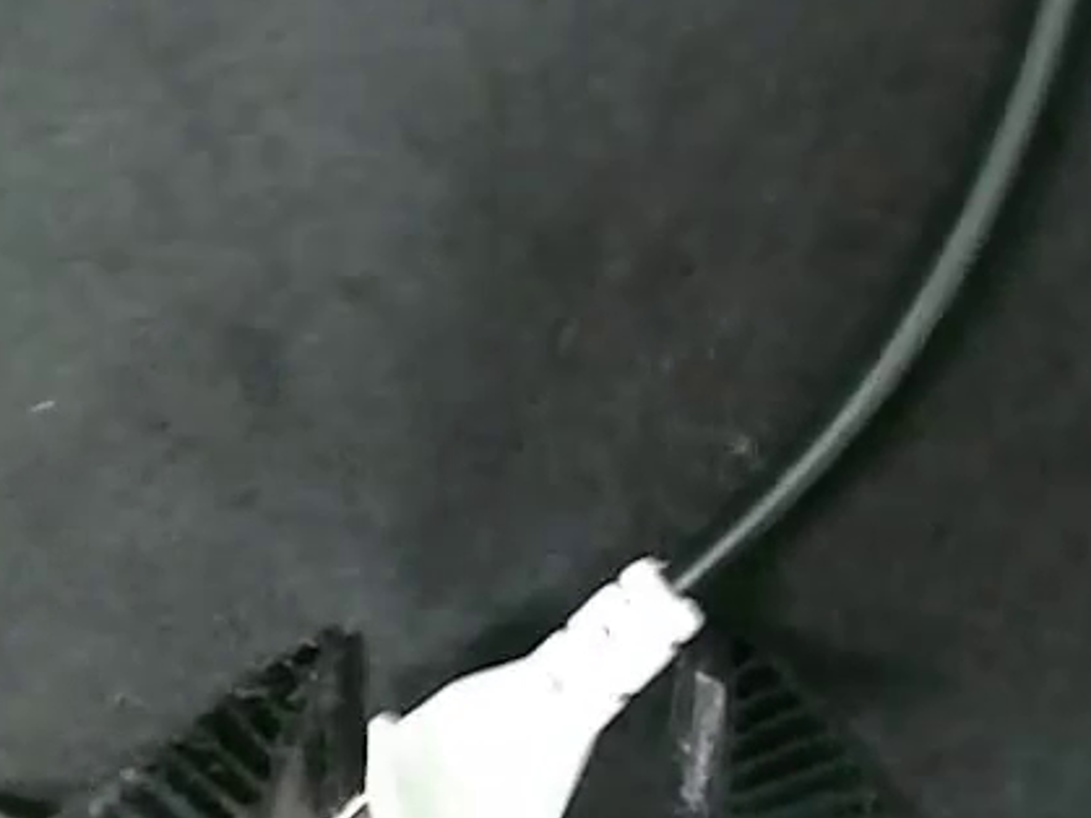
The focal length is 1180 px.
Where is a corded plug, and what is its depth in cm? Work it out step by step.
Location: (490, 782)
Edges: (414, 709), (565, 811)
Apparent size = √((565 − 414)² + (811 − 709)²) = 182 px
Real size ≈ 1.9 cm
Depth = focal length × real size / apparent size = 1180 × 1.9 / 182 = 12.3 cm
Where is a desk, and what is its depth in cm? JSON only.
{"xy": [282, 214], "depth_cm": 12.4}
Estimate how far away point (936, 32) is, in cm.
10.0
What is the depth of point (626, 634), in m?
0.116
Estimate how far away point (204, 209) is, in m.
0.127
